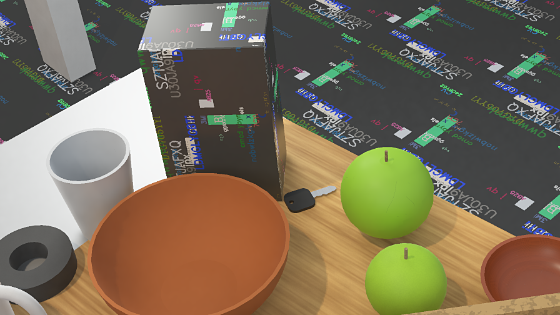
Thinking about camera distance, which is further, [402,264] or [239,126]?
[239,126]

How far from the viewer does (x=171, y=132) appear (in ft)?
2.437

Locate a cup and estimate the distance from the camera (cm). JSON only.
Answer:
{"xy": [89, 164], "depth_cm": 77.4}

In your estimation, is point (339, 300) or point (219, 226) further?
point (219, 226)

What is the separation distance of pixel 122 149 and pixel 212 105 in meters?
0.092

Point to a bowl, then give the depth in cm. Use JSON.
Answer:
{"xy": [190, 248], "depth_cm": 74.6}

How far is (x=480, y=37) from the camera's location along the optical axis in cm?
234.3

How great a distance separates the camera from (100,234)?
699 millimetres

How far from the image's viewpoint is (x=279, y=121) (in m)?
0.776

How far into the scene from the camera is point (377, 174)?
2.307 ft

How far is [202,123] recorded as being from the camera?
734mm

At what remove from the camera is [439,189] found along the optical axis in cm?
193.6

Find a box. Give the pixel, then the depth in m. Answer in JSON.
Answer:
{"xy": [215, 91], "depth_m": 0.711}

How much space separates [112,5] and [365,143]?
970 millimetres

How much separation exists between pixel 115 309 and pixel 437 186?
4.524 ft

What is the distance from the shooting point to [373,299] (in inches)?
25.87

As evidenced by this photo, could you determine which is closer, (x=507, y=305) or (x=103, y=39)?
(x=507, y=305)

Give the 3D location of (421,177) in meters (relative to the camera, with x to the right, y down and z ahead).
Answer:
(0.111, 0.015, 0.709)

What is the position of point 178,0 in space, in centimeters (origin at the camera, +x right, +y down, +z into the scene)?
(-29.4, -45.3, 261.2)

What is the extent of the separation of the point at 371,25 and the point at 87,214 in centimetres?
178.3
